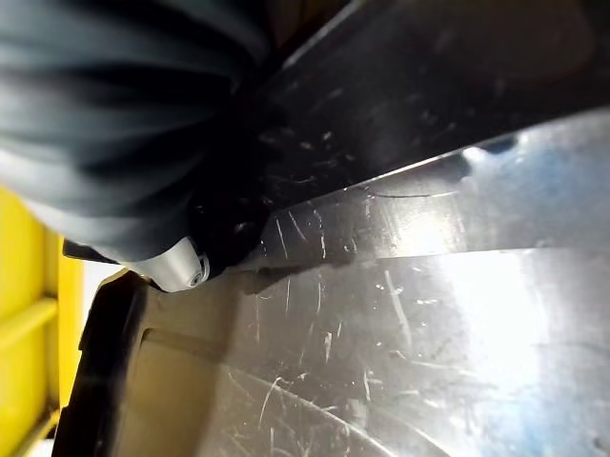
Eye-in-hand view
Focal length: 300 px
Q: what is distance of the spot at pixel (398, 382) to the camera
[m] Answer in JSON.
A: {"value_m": 0.067}
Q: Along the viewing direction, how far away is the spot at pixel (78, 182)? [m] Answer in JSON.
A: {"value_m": 0.061}
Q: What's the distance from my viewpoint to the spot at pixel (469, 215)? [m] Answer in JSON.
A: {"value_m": 0.063}
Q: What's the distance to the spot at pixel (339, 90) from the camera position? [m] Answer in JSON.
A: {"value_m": 0.063}
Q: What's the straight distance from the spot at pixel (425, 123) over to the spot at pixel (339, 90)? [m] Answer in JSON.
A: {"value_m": 0.020}
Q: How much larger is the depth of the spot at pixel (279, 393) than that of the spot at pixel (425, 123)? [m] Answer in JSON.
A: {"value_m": 0.028}
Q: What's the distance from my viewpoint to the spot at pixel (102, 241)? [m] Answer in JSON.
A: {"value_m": 0.076}
